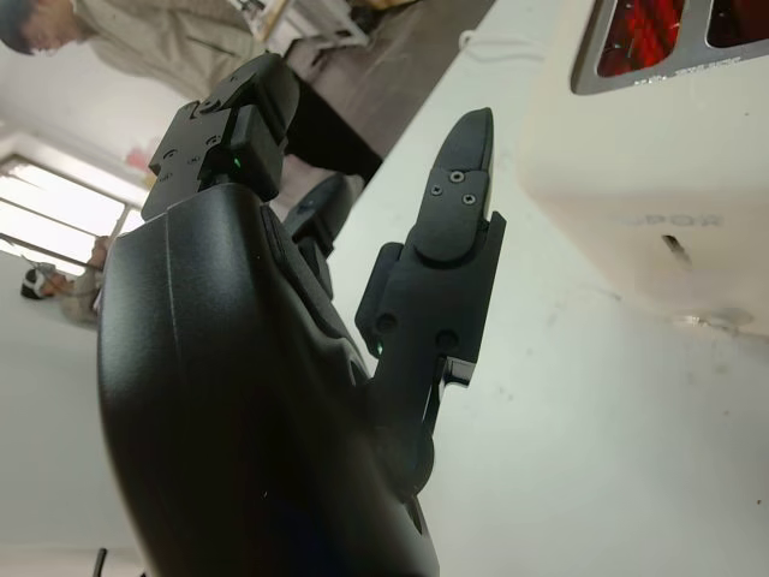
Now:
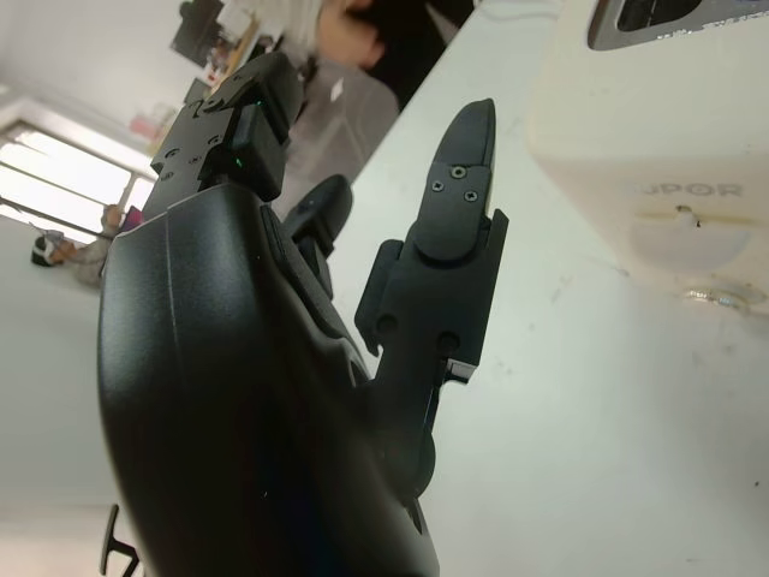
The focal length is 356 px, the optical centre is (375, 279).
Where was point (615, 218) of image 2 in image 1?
[605, 247]
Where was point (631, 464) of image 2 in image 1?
[635, 488]
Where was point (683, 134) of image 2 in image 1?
[663, 171]
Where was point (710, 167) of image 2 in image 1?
[691, 201]
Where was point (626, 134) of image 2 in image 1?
[611, 171]
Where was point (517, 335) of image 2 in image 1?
[515, 361]
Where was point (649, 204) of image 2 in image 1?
[636, 234]
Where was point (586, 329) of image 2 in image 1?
[583, 353]
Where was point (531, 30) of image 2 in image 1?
[515, 70]
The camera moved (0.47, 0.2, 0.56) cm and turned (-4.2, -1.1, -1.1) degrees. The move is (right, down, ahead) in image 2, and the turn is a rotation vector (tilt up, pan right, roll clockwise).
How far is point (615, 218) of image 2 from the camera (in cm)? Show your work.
Same point in image 1: (605, 247)
Lens distortion: small
With the camera's turn undone = (605, 247) rotated by (4.2, 1.1, 1.1) degrees = (618, 224)
Shift in y = 224 - 218 = 6 px, too small to triangulate
Estimated depth: about 15.5 cm
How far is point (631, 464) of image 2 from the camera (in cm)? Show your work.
Same point in image 1: (635, 488)
Lens distortion: small
With the camera's turn undone = (635, 488) rotated by (4.2, 1.1, 1.1) degrees = (631, 462)
Shift in y = 462 - 464 = -2 px, too small to triangulate
Estimated depth: about 22.0 cm
